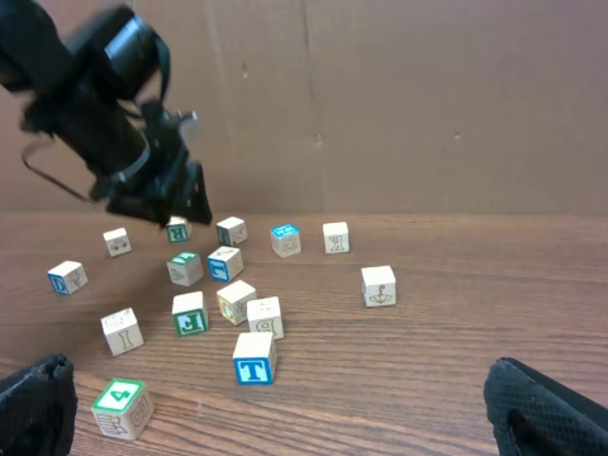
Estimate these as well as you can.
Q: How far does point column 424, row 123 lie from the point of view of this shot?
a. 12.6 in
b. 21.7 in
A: b.
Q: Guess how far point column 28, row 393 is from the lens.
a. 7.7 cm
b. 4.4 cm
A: a.
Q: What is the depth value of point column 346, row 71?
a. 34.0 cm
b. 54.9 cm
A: b.
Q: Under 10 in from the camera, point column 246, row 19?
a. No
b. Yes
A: a.
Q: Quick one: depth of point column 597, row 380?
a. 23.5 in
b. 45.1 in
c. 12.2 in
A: c.
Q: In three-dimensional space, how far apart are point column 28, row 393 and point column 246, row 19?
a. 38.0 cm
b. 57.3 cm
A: b.
